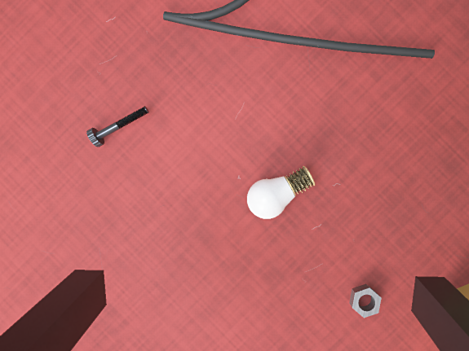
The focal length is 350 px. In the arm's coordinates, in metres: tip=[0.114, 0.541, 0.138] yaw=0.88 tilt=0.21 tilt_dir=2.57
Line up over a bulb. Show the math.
Bulb: at (276, 193)
Going straight down, the gripper lands at: (264, 237)
Offset right in the image ≈ 0.007 m
Offset up in the image ≈ 0.029 m
Image right, in the arm's axes = (cos(yaw), sin(yaw)) = (cos(0.88), sin(0.88)) = (0.637, 0.771)
Image up, in the arm's axes = (-sin(yaw), cos(yaw)) = (-0.771, 0.637)
Move = offset right × image right + offset up × image up = 0.007 × (0.637, 0.771) + 0.029 × (-0.771, 0.637) = (-0.018, 0.024) m
Goal = tip + move = (0.114, 0.541) + (-0.018, 0.024) = (0.096, 0.565) m
Distance to move = √((-0.018)² + 0.024²) = 0.030 m
Already lined up (within 0.02 m)? 0.030 ≥ 0.02, so no
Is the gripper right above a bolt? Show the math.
Bolt: at (114, 127)
Going straight down, the gripper lands at: (264, 237)
Offset right in the image ≈ -0.093 m
Offset up in the image ≈ 0.067 m
Image right, in the arm's axes = (cos(yaw), sin(yaw)) = (cos(0.88), sin(0.88)) = (0.637, 0.771)
Image up, in the arm's axes = (-sin(yaw), cos(yaw)) = (-0.771, 0.637)
Move = offset right × image right + offset up × image up = -0.093 × (0.637, 0.771) + 0.067 × (-0.771, 0.637) = (-0.111, -0.029) m
Goal = tip + move = (0.114, 0.541) + (-0.111, -0.029) = (0.003, 0.512) m
Distance to move = √((-0.111)² + (-0.029)²) = 0.115 m
Lined up (within 0.02 m)? 0.115 ≥ 0.02, so no
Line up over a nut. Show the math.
Nut: at (368, 308)
Going straight down, the gripper lands at: (264, 237)
Offset right in the image ≈ 0.064 m
Offset up in the image ≈ -0.040 m
Image right, in the arm's axes = (cos(yaw), sin(yaw)) = (cos(0.88), sin(0.88)) = (0.637, 0.771)
Image up, in the arm's axes = (-sin(yaw), cos(yaw)) = (-0.771, 0.637)
Move = offset right × image right + offset up × image up = 0.064 × (0.637, 0.771) + (-0.040) × (-0.771, 0.637) = (0.072, 0.024) m
Goal = tip + move = (0.114, 0.541) + (0.072, 0.024) = (0.186, 0.565) m
Distance to move = √(0.072² + 0.024²) = 0.076 m
Already lined up (within 0.02 m)? 0.076 ≥ 0.02, so no
